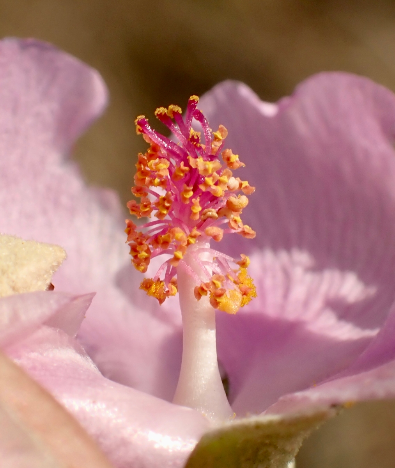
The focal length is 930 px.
**How much is the width of the white staminal column? Use centimeters. Answer in a sentence.**
A grasp on the white staminal column requires a jaw opening of about 0.2 cm.

**What's the physical length of the white staminal column? Use centimeters. Answer in a sentence.**
A ruler laid along the white staminal column would read about 1.1 cm.

